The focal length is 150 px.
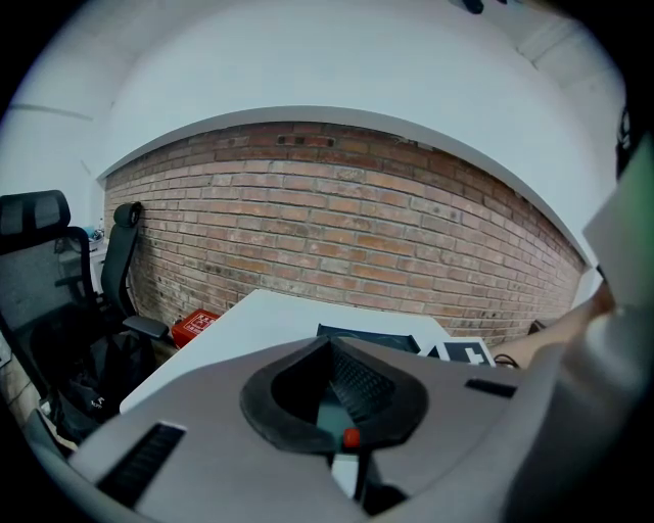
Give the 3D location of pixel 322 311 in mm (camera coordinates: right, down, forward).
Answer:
(-17, 191, 574)

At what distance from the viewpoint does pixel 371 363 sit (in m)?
0.070

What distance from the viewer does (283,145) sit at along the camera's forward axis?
0.513m

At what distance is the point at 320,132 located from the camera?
49.2 cm

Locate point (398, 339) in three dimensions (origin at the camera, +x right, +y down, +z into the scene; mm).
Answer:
(174, 192, 333)

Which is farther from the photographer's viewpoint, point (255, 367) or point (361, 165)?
point (361, 165)

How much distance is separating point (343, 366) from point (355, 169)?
60.0 cm

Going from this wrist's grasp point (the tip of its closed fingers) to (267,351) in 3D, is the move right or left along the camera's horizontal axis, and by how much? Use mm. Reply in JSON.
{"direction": "left", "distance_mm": 44}

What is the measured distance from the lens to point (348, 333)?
34.6 centimetres

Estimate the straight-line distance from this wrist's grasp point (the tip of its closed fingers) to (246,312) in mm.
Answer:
469

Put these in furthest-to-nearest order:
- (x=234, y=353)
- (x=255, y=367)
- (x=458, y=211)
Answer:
1. (x=458, y=211)
2. (x=234, y=353)
3. (x=255, y=367)

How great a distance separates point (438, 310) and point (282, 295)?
0.709m

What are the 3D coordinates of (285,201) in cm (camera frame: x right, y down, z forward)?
(-15.9, -23.0, 56.1)

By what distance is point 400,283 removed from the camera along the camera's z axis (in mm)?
593

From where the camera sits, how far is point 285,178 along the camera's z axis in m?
0.542

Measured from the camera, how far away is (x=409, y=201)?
523mm

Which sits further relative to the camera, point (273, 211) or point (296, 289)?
point (296, 289)

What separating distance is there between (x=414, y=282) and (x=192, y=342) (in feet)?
2.515

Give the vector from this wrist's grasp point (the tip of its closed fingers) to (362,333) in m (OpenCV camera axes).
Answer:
(0.078, 0.123, 0.240)

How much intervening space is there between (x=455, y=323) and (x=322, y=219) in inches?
31.95

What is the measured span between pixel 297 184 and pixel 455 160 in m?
0.659

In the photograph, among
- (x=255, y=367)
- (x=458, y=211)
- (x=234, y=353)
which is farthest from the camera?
(x=458, y=211)

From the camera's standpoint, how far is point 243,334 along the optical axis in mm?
369

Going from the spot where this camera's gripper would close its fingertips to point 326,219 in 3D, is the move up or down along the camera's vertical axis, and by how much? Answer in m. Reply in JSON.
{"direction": "up", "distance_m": 0.211}

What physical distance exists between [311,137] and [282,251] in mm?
468

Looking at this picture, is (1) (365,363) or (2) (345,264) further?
(2) (345,264)

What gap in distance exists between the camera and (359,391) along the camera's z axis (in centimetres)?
7.1
